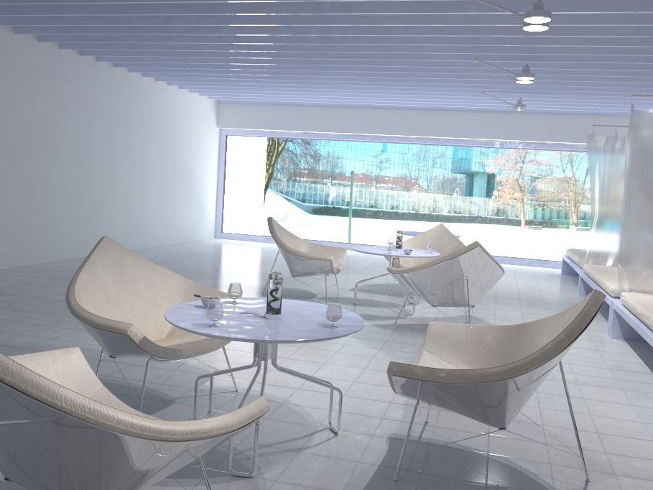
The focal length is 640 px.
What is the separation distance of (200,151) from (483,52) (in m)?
6.05

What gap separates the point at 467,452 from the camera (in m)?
2.71

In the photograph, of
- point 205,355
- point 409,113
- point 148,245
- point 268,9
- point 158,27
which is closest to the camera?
point 205,355

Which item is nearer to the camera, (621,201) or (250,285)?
(250,285)

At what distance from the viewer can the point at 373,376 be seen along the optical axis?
3717 millimetres

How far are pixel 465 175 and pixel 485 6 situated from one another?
7496 millimetres

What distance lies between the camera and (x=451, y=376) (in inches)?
86.8

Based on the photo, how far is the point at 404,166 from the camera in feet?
40.5

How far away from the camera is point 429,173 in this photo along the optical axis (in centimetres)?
1224

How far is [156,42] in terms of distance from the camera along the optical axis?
6612mm

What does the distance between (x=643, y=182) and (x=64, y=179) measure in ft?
20.3

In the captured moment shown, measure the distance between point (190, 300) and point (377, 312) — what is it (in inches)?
98.5

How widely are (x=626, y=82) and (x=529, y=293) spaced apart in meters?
2.60

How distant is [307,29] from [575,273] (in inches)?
227

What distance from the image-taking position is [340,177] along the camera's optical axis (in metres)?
12.7

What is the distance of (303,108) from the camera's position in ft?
36.0

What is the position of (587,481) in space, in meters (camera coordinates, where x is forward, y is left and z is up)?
(2.50, -1.03, -0.93)

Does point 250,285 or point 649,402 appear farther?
point 250,285

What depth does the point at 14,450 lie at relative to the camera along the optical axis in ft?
5.17

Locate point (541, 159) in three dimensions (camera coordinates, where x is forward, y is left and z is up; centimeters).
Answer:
(1168, -396, 158)

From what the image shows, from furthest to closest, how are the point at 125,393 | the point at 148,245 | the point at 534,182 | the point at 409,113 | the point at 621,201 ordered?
the point at 534,182 → the point at 409,113 → the point at 148,245 → the point at 621,201 → the point at 125,393

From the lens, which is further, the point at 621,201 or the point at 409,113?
the point at 409,113

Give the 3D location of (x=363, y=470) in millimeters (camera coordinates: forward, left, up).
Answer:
(2482, -145, -874)
